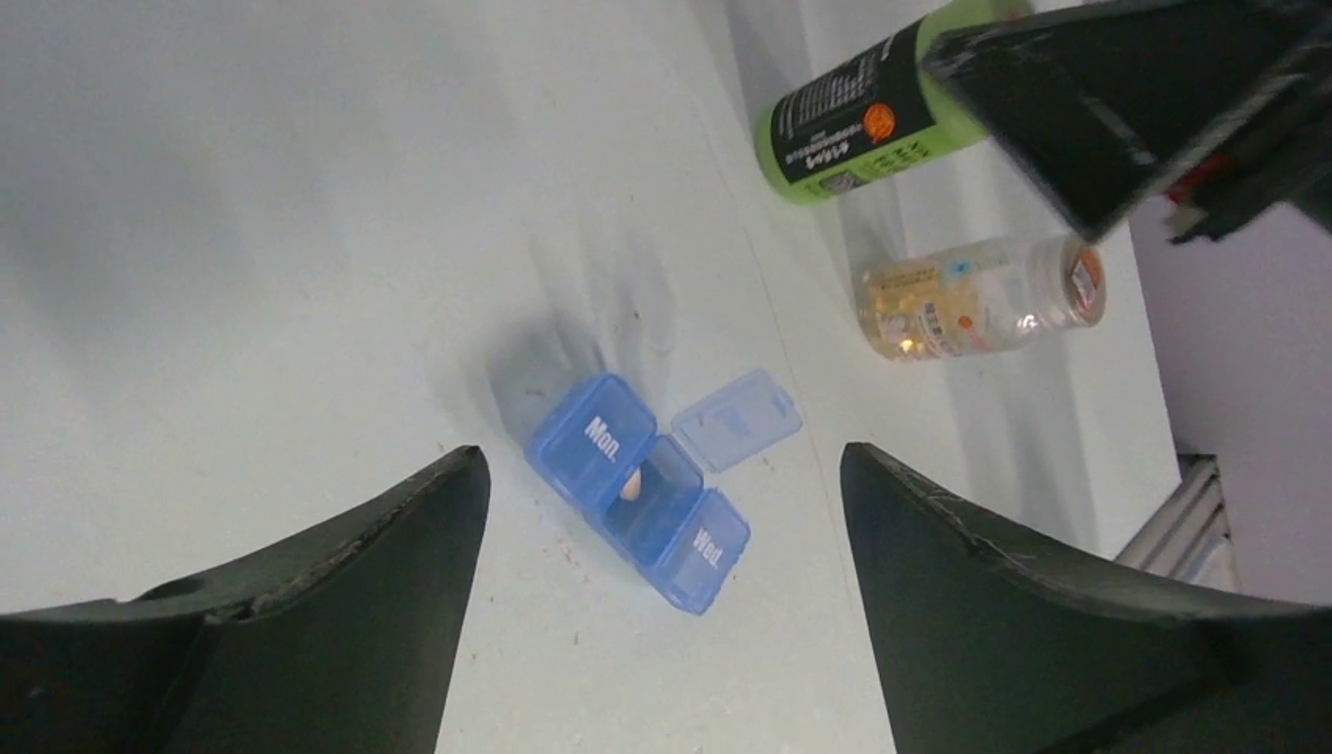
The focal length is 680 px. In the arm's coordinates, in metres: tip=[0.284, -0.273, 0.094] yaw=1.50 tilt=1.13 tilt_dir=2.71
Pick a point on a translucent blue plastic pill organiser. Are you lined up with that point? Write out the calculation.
Translucent blue plastic pill organiser: at (622, 470)
Where the gripper would land if lowered straight down: (533, 467)
Error right in the image: about 0.031 m
Error up in the image: about -0.001 m
Image right, in the arm's axes = (cos(yaw), sin(yaw)) = (cos(1.50), sin(1.50)) = (0.071, 0.997)
Image up, in the arm's axes = (-sin(yaw), cos(yaw)) = (-0.997, 0.071)
Move = error right * image right + error up * image up = 0.031 * (0.071, 0.997) + (-0.001) * (-0.997, 0.071) = (0.003, 0.031) m
Goal = tip + move = (0.284, -0.273) + (0.003, 0.031) = (0.287, -0.242) m
Length of the move = sqrt(0.003^2 + 0.031^2) = 0.031 m
Lined up (within 0.02 m)? 0.031 >= 0.02, so no
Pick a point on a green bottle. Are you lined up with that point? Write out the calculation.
Green bottle: at (872, 118)
Where the gripper would land if lowered straight down: (533, 467)
Error right in the image: about 0.113 m
Error up in the image: about 0.130 m
Image right, in the arm's axes = (cos(yaw), sin(yaw)) = (cos(1.50), sin(1.50)) = (0.071, 0.997)
Image up, in the arm's axes = (-sin(yaw), cos(yaw)) = (-0.997, 0.071)
Move = error right * image right + error up * image up = 0.113 * (0.071, 0.997) + 0.130 * (-0.997, 0.071) = (-0.122, 0.122) m
Goal = tip + move = (0.284, -0.273) + (-0.122, 0.122) = (0.162, -0.151) m
Length of the move = sqrt((-0.122)^2 + 0.122^2) = 0.173 m
Lined up (within 0.02 m)? 0.173 >= 0.02, so no
